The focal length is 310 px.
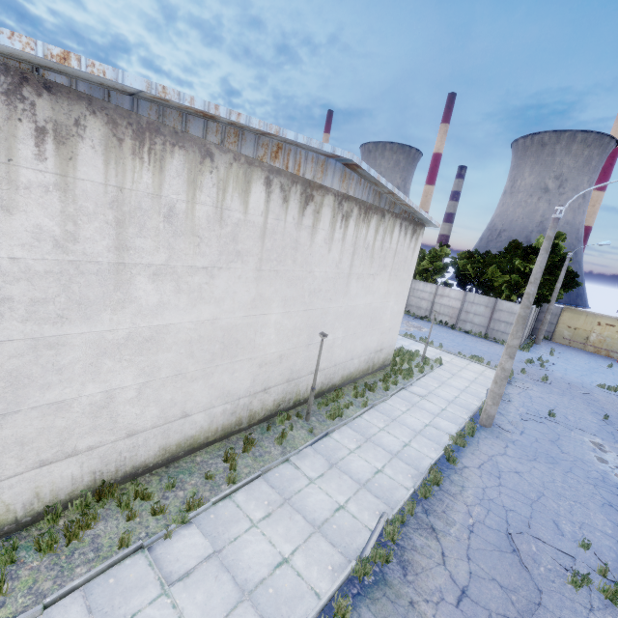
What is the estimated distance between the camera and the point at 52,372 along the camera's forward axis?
5660mm

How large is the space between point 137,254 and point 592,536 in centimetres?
1334

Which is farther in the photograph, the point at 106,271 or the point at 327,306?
the point at 327,306

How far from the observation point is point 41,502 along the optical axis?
6.13 meters

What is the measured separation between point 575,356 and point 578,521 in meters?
25.4

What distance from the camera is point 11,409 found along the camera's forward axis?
5363 millimetres

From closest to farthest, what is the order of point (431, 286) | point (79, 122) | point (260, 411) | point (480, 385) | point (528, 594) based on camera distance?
1. point (79, 122)
2. point (528, 594)
3. point (260, 411)
4. point (480, 385)
5. point (431, 286)

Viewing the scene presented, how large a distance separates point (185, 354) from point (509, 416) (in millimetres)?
14476

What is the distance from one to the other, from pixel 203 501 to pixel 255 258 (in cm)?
611

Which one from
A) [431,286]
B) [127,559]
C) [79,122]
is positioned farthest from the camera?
[431,286]

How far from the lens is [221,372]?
28.3ft

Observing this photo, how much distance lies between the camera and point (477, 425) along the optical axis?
511 inches

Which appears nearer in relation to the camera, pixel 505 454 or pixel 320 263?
pixel 320 263

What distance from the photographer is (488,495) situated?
29.8 ft

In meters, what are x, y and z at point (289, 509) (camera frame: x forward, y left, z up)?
(7.49, 0.48, -4.86)

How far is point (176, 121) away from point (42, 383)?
550 centimetres

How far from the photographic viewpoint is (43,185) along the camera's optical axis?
4.88 m

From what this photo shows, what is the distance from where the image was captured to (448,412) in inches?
536

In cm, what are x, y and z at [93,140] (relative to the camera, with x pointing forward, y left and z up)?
(516, 361, 282)

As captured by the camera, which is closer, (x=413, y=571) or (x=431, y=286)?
(x=413, y=571)

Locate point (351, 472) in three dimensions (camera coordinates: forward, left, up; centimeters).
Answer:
(905, -126, -479)

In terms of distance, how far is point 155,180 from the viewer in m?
6.04

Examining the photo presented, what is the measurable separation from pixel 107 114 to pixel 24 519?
7.70 metres
